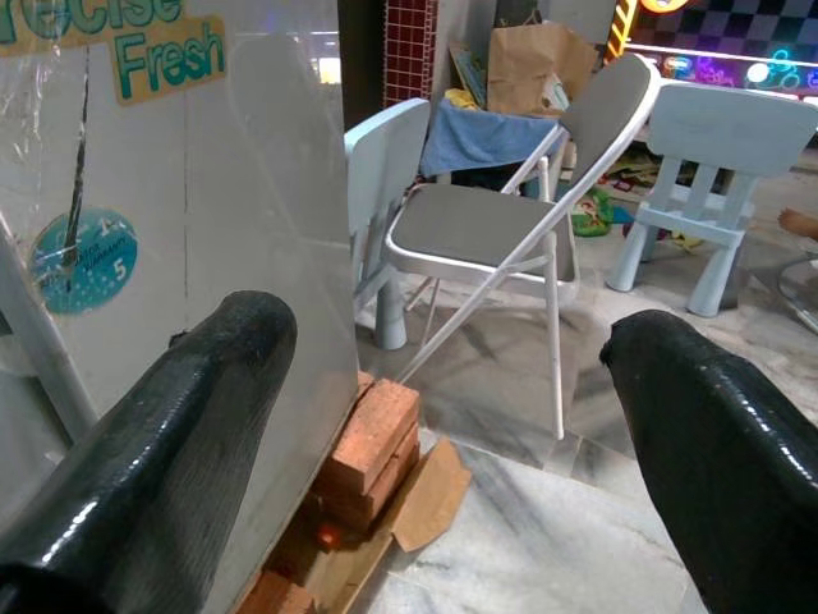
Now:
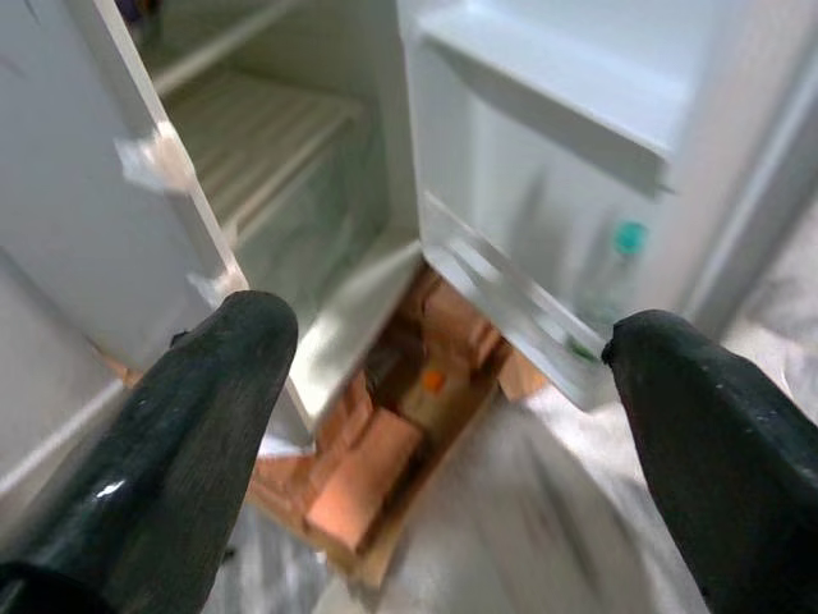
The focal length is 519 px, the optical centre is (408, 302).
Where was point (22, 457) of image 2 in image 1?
out of view
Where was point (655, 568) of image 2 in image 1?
out of view
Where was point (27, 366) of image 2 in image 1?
out of view
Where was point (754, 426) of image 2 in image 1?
on the gripper
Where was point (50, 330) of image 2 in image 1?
out of view
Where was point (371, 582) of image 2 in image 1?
out of view
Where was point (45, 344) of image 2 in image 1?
out of view
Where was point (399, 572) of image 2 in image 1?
out of view
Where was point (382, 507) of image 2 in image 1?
out of view
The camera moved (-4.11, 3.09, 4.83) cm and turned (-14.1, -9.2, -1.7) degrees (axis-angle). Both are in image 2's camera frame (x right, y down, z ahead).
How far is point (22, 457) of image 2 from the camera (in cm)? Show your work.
In image 1: out of view, so can't triangulate
Estimated depth ≈ 82.3 cm
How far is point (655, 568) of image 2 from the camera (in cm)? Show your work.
In image 1: out of view, so can't triangulate
Estimated depth ≈ 75.4 cm
